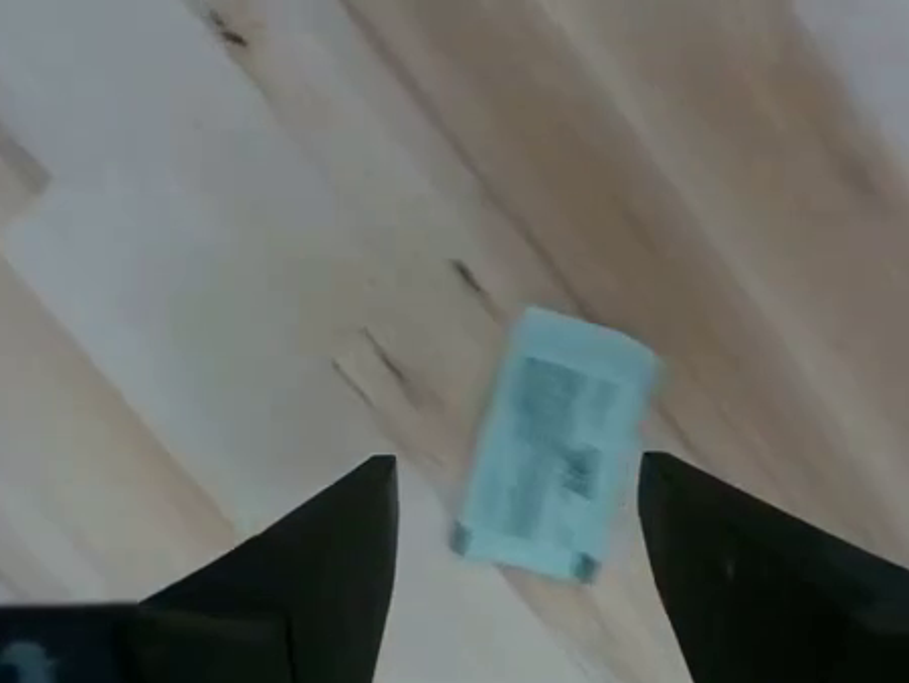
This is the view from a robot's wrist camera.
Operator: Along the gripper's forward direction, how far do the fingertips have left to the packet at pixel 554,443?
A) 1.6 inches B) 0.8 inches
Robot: A) 1.6 inches
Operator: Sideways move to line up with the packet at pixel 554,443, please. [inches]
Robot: 0.4 inches to the right
